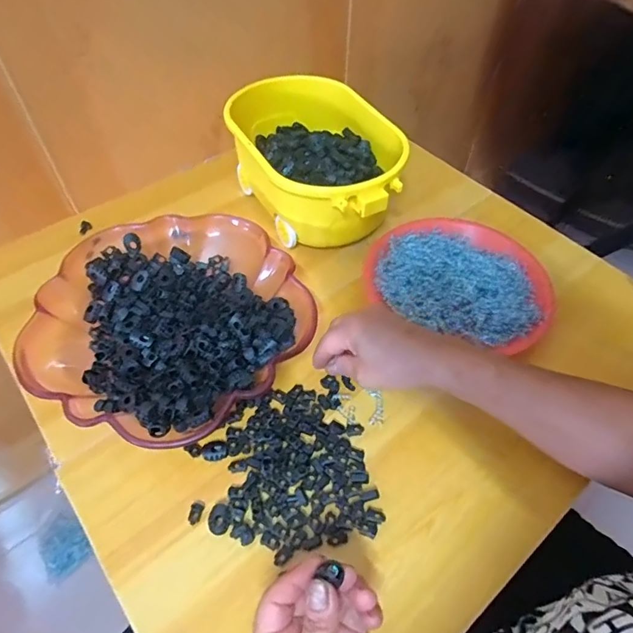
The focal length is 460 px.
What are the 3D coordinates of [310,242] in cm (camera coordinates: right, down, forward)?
(-0.7, -8.5, 53.3)

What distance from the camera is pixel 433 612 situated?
0.35m

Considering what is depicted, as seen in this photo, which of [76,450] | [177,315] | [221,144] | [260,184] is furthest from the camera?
[221,144]

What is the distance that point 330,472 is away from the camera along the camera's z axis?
391 millimetres

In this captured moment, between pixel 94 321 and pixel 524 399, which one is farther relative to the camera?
pixel 94 321

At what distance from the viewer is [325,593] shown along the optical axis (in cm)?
28.3

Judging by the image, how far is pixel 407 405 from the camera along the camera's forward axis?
1.423 feet

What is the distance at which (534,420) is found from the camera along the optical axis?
0.36 m

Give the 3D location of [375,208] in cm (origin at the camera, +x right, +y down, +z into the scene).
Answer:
(6.0, -11.1, 47.8)

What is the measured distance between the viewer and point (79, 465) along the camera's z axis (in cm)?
39.4

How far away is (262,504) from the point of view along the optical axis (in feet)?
1.23

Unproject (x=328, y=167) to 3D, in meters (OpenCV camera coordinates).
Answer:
(0.014, -0.171, 0.531)

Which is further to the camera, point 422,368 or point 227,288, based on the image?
point 227,288

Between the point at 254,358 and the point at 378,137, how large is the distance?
0.32 metres

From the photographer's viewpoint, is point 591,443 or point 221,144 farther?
point 221,144

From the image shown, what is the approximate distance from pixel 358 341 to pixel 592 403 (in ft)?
0.58

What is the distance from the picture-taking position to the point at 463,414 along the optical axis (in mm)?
432

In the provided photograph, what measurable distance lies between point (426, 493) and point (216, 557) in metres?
0.17

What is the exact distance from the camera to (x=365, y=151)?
1.858 ft

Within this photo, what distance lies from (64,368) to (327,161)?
0.35 metres

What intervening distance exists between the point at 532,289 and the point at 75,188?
1.796 feet

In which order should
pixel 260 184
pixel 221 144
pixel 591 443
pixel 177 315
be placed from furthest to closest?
pixel 221 144 → pixel 260 184 → pixel 177 315 → pixel 591 443

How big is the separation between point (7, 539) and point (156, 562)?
64.5 cm
